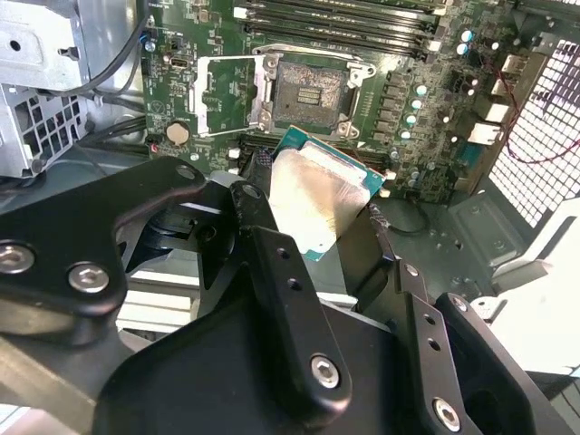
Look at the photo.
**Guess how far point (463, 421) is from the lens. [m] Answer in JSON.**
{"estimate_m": 0.066}

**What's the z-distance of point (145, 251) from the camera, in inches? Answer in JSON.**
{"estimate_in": 3.8}

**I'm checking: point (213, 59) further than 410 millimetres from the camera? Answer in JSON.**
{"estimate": false}

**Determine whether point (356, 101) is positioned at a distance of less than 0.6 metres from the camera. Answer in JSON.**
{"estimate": true}

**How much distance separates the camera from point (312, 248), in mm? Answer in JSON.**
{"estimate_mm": 161}

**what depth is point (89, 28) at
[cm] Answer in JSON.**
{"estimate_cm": 29.6}

